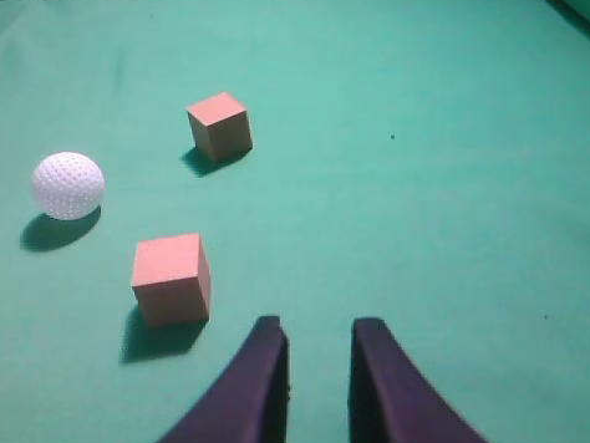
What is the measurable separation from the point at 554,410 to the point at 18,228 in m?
0.307

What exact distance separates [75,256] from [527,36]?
1.266 feet

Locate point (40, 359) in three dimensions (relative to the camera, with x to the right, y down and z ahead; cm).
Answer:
(-11.9, 6.4, 29.9)

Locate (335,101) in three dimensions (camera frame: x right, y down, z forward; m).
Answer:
(0.030, -0.090, 0.449)

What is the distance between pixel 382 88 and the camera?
1.488 ft

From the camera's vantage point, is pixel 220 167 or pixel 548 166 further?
pixel 220 167

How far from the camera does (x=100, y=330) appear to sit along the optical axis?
308 mm

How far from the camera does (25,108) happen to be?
493 mm

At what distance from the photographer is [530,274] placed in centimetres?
30.0

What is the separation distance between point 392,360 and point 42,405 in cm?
22.8

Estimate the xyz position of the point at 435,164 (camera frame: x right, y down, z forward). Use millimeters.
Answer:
(87, -35, 376)

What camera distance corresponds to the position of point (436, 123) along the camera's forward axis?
16.16 inches

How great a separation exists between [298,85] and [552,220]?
22.7 cm

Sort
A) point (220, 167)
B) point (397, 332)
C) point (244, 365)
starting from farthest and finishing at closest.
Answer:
point (220, 167) > point (397, 332) > point (244, 365)

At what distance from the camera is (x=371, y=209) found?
35.1 cm

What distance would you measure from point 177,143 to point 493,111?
221 millimetres

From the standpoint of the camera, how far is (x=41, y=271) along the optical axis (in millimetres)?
345

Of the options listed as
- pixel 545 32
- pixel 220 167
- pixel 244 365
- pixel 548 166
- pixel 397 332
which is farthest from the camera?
pixel 545 32

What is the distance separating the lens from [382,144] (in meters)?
0.399

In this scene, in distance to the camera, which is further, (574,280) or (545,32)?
(545,32)

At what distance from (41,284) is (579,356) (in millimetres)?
268

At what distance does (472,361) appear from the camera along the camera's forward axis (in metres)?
0.268

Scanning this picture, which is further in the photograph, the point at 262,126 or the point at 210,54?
the point at 210,54
